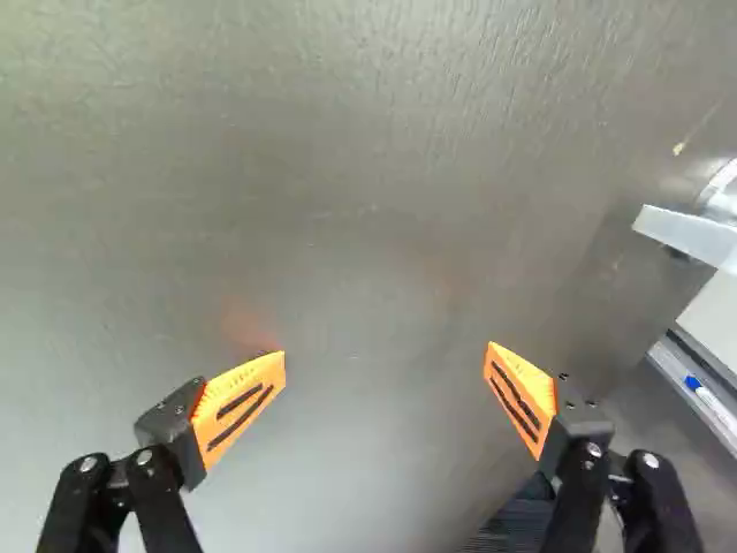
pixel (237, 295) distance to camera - 152 mm
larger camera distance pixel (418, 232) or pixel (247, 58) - Pixel (418, 232)
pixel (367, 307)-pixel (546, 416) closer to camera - Pixel (546, 416)
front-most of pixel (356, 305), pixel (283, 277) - Pixel (283, 277)
